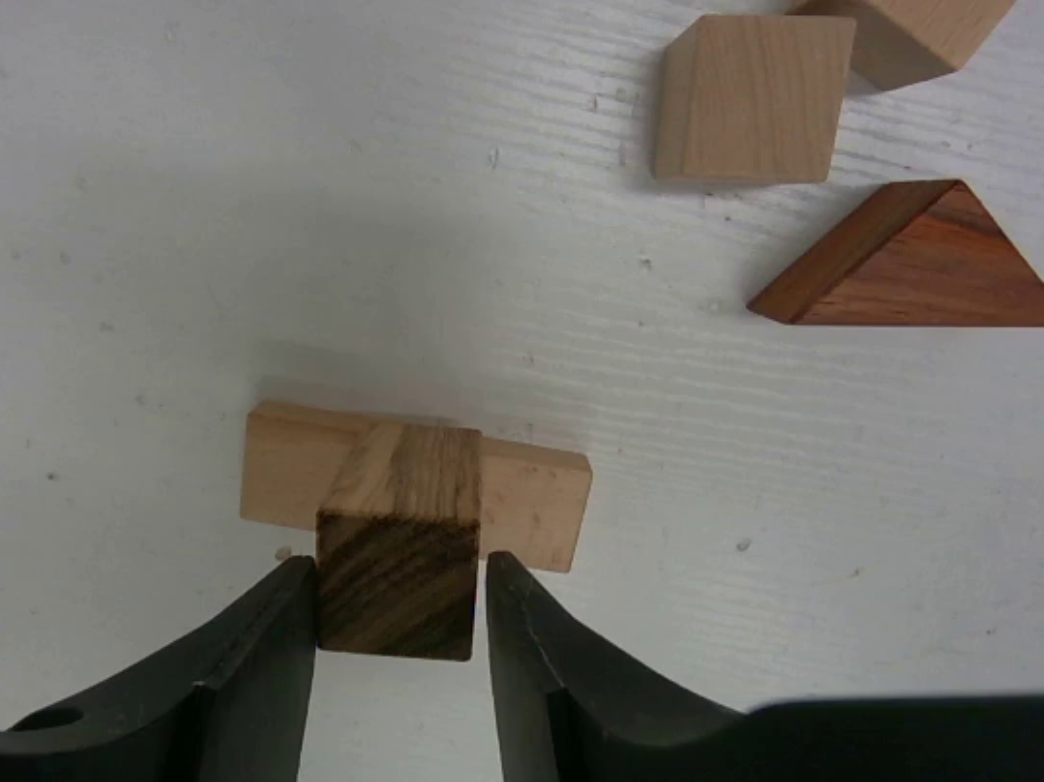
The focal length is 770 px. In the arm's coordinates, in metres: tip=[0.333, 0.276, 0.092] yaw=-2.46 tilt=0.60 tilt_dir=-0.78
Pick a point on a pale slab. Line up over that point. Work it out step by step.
Pale slab: pixel (531, 508)
Spot straight below the gripper: (401, 569)
Offset right in the image ≈ 0.028 m
Offset up in the image ≈ -0.005 m (measured parallel to the ground, though from here the point appears above the landing spot)
Image right, in the arm's axes = (cos(yaw), sin(yaw)) = (cos(-2.46), sin(-2.46)) = (-0.777, -0.630)
Image up, in the arm's axes = (-sin(yaw), cos(yaw)) = (0.630, -0.777)
Move = offset right × image right + offset up × image up = 0.028 × (-0.777, -0.630) + (-0.005) × (0.630, -0.777) = (-0.025, -0.014) m
New position = tip + move = (0.333, 0.276) + (-0.025, -0.014) = (0.308, 0.262) m
Length of the move = √((-0.025)² + (-0.014)²) = 0.029 m
Lined up before moving (within 0.02 m)? 0.029 ≥ 0.02, so no
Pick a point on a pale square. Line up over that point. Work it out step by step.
Pale square: pixel (756, 97)
Spot straight below the gripper: (401, 569)
Offset right in the image ≈ 0.069 m
Offset up in the image ≈ 0.088 m
Image right, in the arm's axes = (cos(yaw), sin(yaw)) = (cos(-2.46), sin(-2.46)) = (-0.777, -0.630)
Image up, in the arm's axes = (-sin(yaw), cos(yaw)) = (0.630, -0.777)
Move = offset right × image right + offset up × image up = 0.069 × (-0.777, -0.630) + 0.088 × (0.630, -0.777) = (0.002, -0.112) m
New position = tip + move = (0.333, 0.276) + (0.002, -0.112) = (0.335, 0.164) m
Length of the move = √(0.002² + (-0.112)²) = 0.112 m
Lined up before moving (within 0.02 m)? 0.112 ≥ 0.02, so no
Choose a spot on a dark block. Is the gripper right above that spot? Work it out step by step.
Dark block: pixel (398, 552)
Spot straight below the gripper: (401, 569)
Offset right in the image ≈ 0.001 m
Offset up in the image ≈ 0.008 m
Image right, in the arm's axes = (cos(yaw), sin(yaw)) = (cos(-2.46), sin(-2.46)) = (-0.777, -0.630)
Image up, in the arm's axes = (-sin(yaw), cos(yaw)) = (0.630, -0.777)
Move = offset right × image right + offset up × image up = 0.001 × (-0.777, -0.630) + 0.008 × (0.630, -0.777) = (0.004, -0.007) m
New position = tip + move = (0.333, 0.276) + (0.004, -0.007) = (0.337, 0.269) m
Length of the move = √(0.004² + (-0.007)²) = 0.008 m
Lined up (within 0.02 m)? 0.008 < 0.02, so yes
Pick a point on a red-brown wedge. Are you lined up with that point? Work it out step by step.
Red-brown wedge: pixel (911, 279)
Spot straight below the gripper: (401, 569)
Offset right in the image ≈ 0.105 m
Offset up in the image ≈ 0.053 m
Image right, in the arm's axes = (cos(yaw), sin(yaw)) = (cos(-2.46), sin(-2.46)) = (-0.777, -0.630)
Image up, in the arm's axes = (-sin(yaw), cos(yaw)) = (0.630, -0.777)
Move = offset right × image right + offset up × image up = 0.105 × (-0.777, -0.630) + 0.053 × (0.630, -0.777) = (-0.048, -0.107) m
New position = tip + move = (0.333, 0.276) + (-0.048, -0.107) = (0.285, 0.169) m
Length of the move = √((-0.048)² + (-0.107)²) = 0.117 m
Lined up (within 0.02 m)? 0.117 ≥ 0.02, so no
